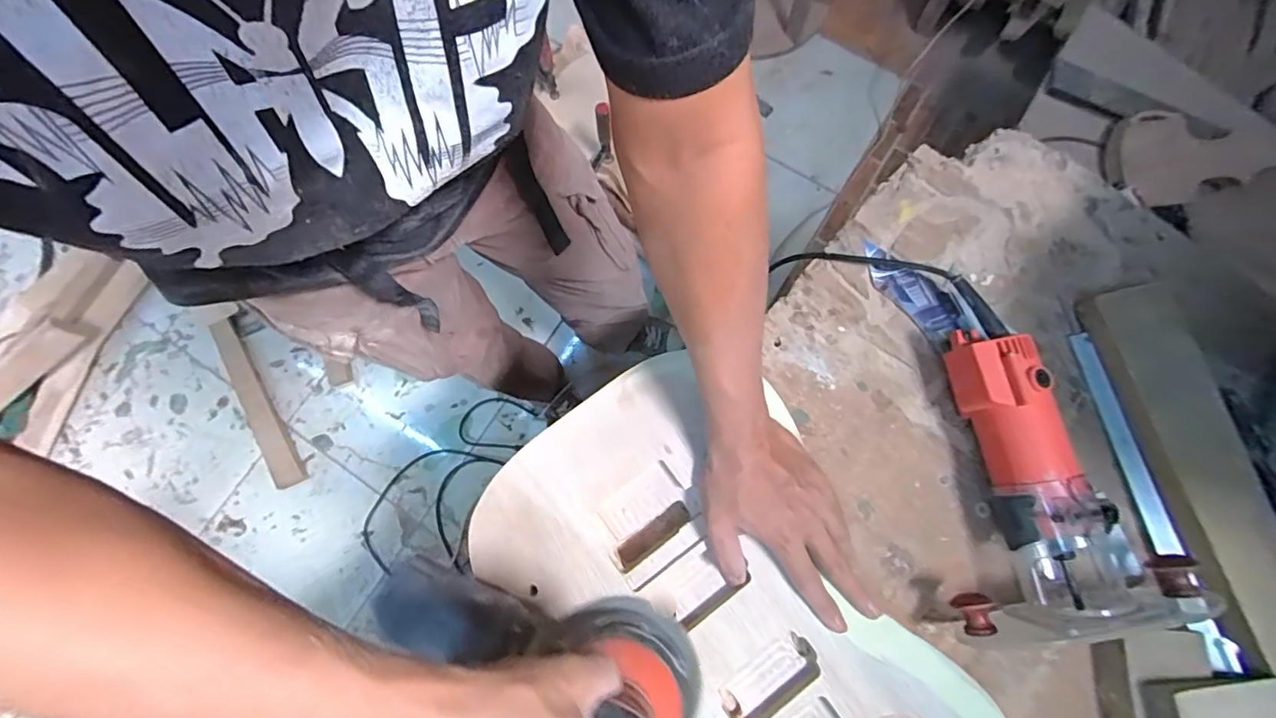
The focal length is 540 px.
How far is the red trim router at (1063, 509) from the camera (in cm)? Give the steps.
Edges: (1019, 333), (1019, 646)
Real size ≈ 26.9 cm
Apparent size = 646 - 333 = 313 px
Distance = focal length × real size / apparent size = 540 × 26.9 / 313 = 46.4 cm
